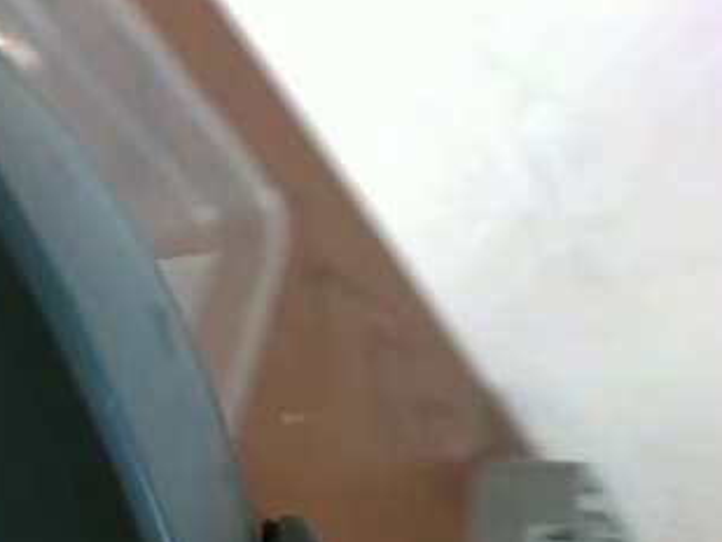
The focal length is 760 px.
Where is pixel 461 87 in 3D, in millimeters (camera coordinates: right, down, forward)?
(65, -123, 529)

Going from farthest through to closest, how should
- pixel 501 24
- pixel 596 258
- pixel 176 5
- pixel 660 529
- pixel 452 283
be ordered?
1. pixel 660 529
2. pixel 452 283
3. pixel 596 258
4. pixel 501 24
5. pixel 176 5

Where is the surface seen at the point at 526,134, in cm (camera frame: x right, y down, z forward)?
(11.2, -9.5, 55.6)

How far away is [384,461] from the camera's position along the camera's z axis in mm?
596

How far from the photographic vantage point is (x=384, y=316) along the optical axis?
637 mm

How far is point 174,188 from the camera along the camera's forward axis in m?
0.323

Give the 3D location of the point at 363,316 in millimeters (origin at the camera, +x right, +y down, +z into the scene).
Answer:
(0, 36, 603)

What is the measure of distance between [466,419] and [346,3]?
428 millimetres

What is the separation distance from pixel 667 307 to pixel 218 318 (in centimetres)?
49.0

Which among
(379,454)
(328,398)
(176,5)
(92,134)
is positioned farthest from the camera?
(379,454)

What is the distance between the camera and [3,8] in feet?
0.860

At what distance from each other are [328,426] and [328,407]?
0.013 m

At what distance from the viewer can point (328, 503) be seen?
51.3 cm

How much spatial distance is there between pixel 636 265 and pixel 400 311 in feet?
0.622

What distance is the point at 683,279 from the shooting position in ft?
2.144

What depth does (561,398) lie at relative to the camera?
0.822 meters

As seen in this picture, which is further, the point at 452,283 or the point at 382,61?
the point at 452,283

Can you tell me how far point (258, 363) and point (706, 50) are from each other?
32.7 centimetres

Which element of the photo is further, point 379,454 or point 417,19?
point 379,454

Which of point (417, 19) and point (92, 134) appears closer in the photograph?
point (92, 134)

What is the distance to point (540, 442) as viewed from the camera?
2.974ft

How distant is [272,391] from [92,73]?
0.252 m

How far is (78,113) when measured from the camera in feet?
0.968
